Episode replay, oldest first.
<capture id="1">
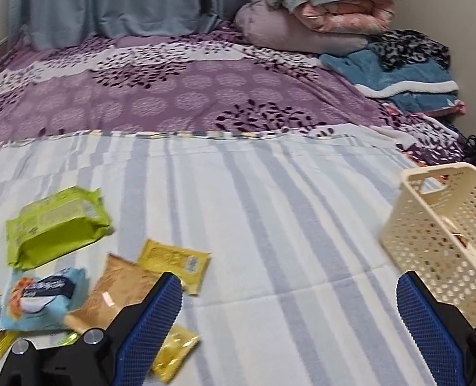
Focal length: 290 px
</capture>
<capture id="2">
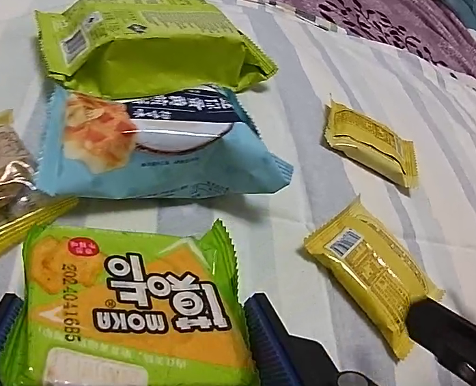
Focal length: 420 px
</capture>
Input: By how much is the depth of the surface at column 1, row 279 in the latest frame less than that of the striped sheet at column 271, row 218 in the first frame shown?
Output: 9.3 inches
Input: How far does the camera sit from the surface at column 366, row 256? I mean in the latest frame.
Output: about 8.0 inches
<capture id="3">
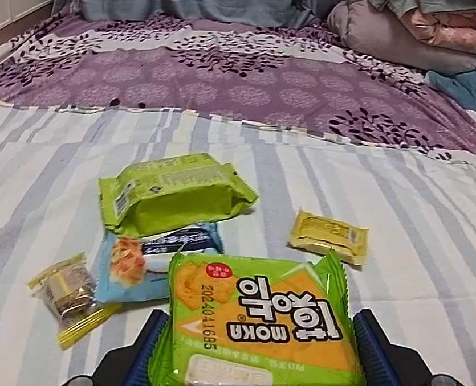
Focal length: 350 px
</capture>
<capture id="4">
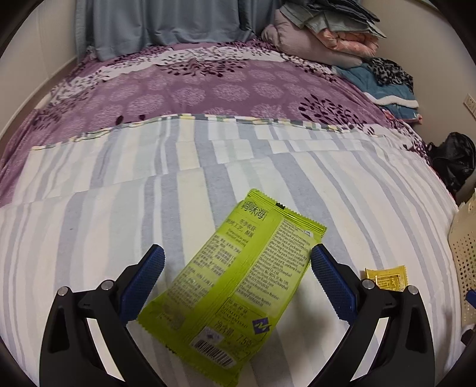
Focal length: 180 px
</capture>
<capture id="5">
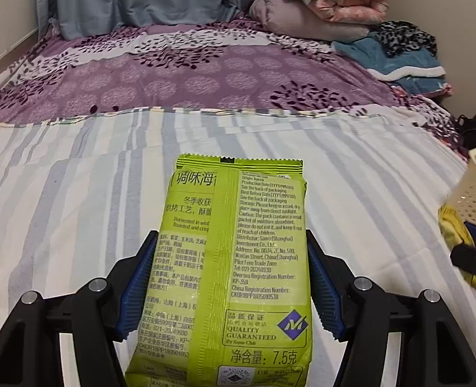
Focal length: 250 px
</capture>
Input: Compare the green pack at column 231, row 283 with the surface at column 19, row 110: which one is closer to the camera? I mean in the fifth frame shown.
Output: the green pack at column 231, row 283
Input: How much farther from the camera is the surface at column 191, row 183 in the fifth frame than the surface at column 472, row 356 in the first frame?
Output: 2.6 inches
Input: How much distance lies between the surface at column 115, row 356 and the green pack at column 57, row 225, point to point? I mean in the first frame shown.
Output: about 11.1 inches
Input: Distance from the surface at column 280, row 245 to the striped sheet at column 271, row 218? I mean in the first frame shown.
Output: about 1.8 inches
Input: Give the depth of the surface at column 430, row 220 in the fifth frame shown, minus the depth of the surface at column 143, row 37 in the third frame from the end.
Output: -28.9 inches
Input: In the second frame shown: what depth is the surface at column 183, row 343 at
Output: about 4.1 inches
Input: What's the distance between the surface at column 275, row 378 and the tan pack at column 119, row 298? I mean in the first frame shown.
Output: about 6.0 inches
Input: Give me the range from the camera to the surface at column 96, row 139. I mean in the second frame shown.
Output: about 6.4 inches
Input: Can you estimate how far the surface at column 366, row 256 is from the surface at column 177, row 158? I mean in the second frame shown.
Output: about 4.2 inches
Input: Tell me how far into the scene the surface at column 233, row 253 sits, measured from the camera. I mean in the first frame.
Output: about 13.0 inches
